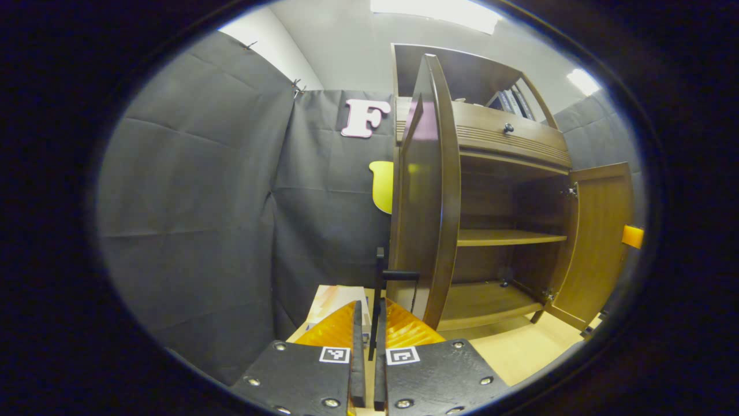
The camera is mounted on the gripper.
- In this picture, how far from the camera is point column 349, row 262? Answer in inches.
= 37.1
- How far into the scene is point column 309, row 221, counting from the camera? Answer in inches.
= 35.9
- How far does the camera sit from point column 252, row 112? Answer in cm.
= 68.2
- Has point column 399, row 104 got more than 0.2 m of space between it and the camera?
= Yes.
